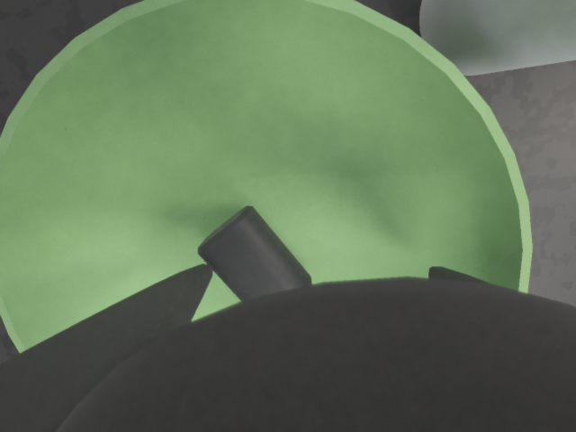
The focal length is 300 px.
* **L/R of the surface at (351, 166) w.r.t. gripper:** right
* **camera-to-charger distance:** 11.9 cm
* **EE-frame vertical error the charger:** 0.5 cm up
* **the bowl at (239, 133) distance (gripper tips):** 6.6 cm
